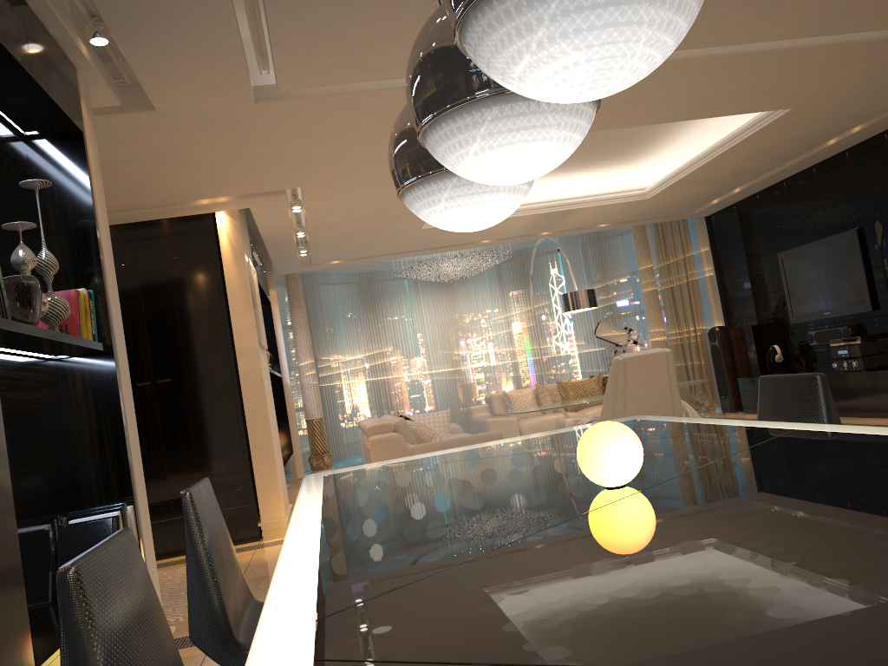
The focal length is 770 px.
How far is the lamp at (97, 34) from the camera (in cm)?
327.3
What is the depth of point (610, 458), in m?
1.413
